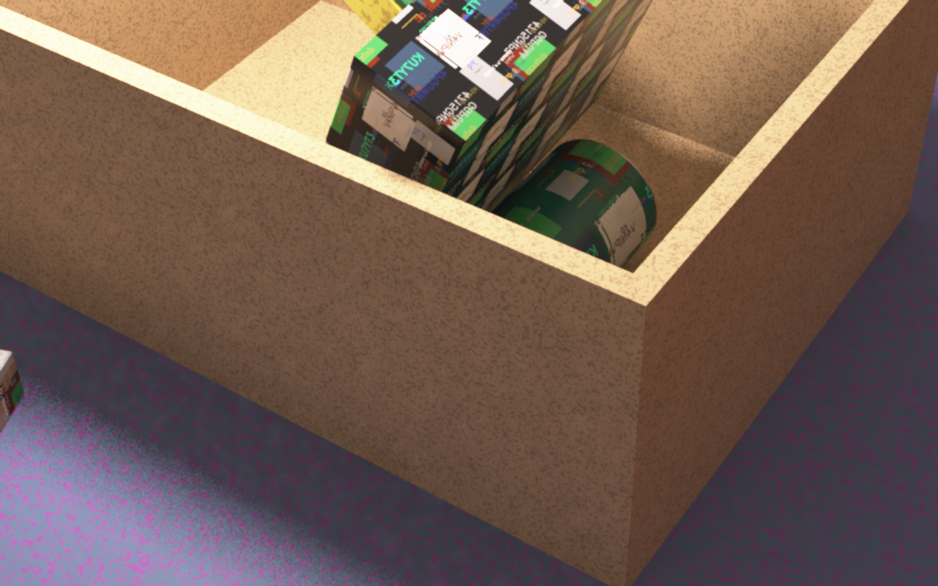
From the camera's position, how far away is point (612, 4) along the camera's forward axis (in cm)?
72.6

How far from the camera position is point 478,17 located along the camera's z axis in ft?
2.209

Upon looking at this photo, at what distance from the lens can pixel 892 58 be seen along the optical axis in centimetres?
75.2

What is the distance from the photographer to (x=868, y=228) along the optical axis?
83.3 centimetres

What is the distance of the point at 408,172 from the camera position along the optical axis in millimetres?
675

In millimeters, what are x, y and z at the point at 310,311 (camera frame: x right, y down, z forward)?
(-69, 8, 726)

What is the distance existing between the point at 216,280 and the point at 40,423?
0.118 m

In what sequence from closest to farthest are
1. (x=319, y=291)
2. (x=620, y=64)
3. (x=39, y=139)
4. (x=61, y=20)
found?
1. (x=319, y=291)
2. (x=39, y=139)
3. (x=61, y=20)
4. (x=620, y=64)

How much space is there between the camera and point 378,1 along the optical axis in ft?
2.635

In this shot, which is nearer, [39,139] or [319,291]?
[319,291]

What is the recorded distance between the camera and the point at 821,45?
0.847 metres

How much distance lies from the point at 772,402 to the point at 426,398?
0.593ft

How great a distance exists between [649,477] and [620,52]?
259 millimetres

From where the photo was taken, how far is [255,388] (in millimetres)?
793

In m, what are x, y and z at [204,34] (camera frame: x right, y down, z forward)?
(-0.152, -0.149, 0.961)

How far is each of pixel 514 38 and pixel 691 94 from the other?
26.5 cm

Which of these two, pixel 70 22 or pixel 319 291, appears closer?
pixel 319 291
